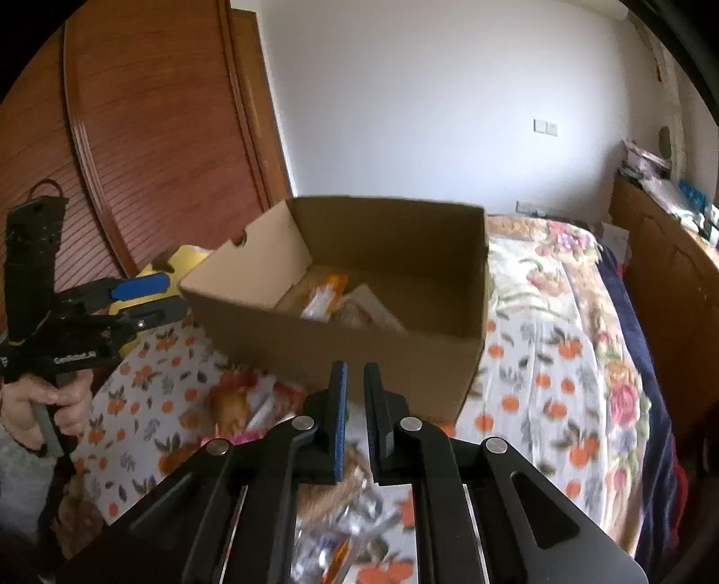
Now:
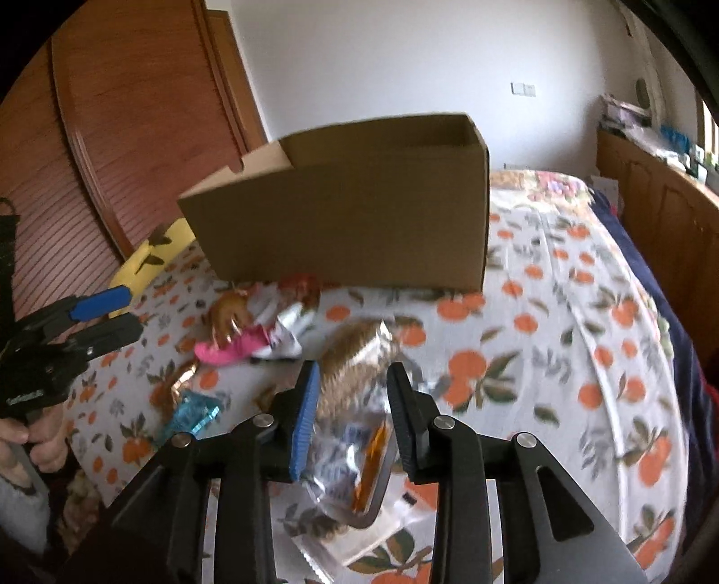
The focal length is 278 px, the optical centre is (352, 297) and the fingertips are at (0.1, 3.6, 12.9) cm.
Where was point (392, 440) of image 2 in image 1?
[351, 552]
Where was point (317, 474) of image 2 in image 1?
[298, 562]
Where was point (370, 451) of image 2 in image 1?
[335, 557]
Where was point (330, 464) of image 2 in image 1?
[307, 559]
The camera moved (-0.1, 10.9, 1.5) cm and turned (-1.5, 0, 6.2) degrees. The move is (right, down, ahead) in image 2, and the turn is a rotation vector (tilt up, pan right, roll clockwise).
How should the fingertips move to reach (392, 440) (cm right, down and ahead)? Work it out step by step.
Same point in image 1: (351, 552)
Lens distortion: too large to triangulate
Depth by eye ≈ 12.8 cm
Right of the camera ≈ 2.0 cm
Down from the camera ≈ 7.4 cm
Offset = (right, down, depth) − fingertips = (2.0, 7.4, 12.8) − (0.1, 3.6, 12.9) = (1.9, 3.8, -0.1) cm
Is that point where the fingertips would close? no
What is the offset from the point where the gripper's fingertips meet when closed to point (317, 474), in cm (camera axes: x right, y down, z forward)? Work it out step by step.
Same point in image 1: (298, 562)
Lens distortion: too large to triangulate
Depth by eye ≈ 12.5 cm
Right of the camera ≈ -1.9 cm
Down from the camera ≈ 9.5 cm
Offset = (right, down, depth) − fingertips = (-1.9, 9.5, 12.5) − (0.1, 3.6, 12.9) = (-2.0, 5.9, -0.4) cm
Is that point where the fingertips would close? no
